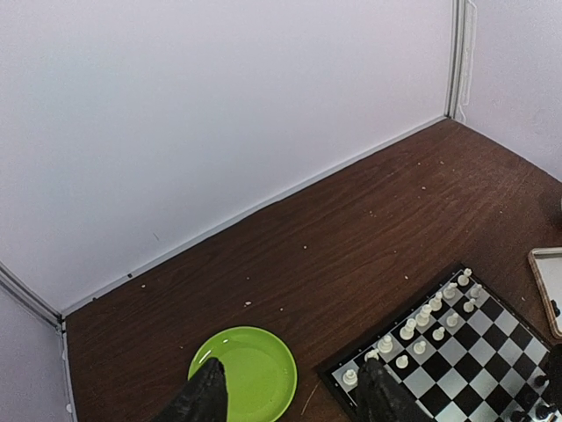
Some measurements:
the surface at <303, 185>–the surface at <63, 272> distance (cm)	53.1
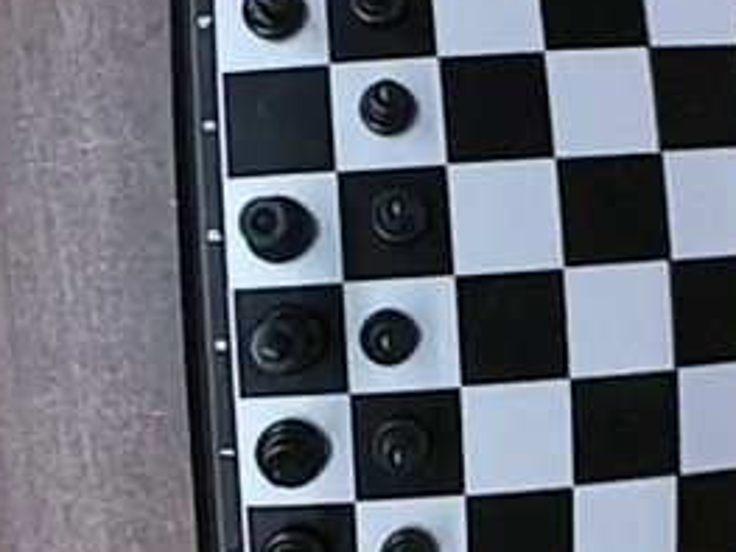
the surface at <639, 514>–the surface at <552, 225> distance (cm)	8.9
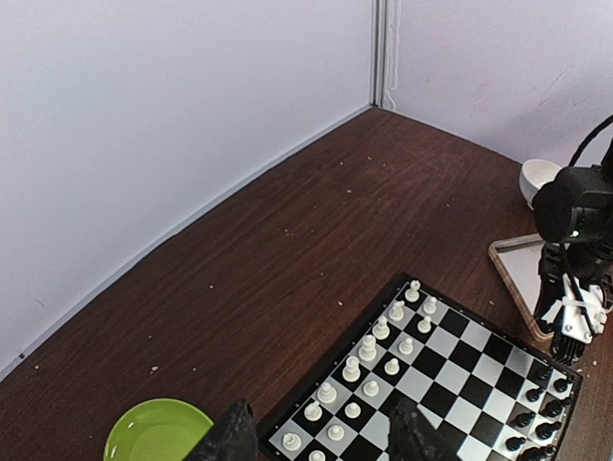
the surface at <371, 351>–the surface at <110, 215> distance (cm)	41.5
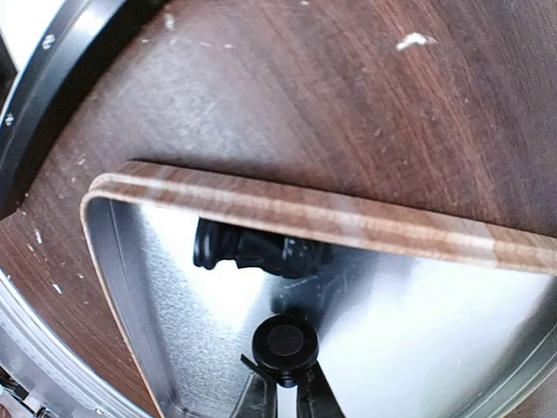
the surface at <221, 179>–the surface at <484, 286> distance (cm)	8.1
